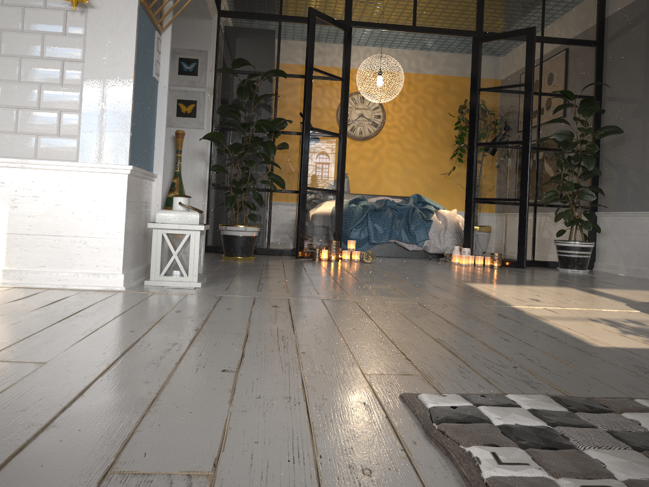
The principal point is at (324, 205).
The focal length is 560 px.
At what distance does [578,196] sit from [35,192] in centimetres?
450

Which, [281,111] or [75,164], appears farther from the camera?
[281,111]

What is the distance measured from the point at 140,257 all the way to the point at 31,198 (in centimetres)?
63

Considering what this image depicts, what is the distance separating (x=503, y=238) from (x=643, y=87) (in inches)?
73.8

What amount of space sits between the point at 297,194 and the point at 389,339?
375 centimetres

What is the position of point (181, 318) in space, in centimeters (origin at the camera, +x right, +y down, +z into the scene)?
(-52, 41, 205)

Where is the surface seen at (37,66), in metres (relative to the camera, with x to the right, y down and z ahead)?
(-1.35, -0.65, 2.64)

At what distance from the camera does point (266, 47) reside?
219 inches

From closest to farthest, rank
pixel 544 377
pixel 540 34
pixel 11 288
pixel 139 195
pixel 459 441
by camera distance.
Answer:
pixel 459 441 < pixel 544 377 < pixel 11 288 < pixel 139 195 < pixel 540 34

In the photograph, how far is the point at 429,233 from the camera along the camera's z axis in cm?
602

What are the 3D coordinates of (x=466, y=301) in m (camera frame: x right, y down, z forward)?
(0.73, 0.49, 2.88)

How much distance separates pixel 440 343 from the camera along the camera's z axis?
6.04ft

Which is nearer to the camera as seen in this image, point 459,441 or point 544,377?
point 459,441

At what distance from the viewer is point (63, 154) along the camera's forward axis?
2.64 meters

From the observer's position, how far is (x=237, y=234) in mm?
4708

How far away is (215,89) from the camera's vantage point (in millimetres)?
5487

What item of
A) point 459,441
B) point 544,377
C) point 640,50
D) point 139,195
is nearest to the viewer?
point 459,441

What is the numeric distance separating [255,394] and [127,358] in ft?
1.45

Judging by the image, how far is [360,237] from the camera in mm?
5978

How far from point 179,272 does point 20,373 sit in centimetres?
163

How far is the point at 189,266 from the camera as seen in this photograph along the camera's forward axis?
2.91 metres

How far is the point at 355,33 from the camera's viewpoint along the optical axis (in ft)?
25.5

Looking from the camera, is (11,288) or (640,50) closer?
(11,288)
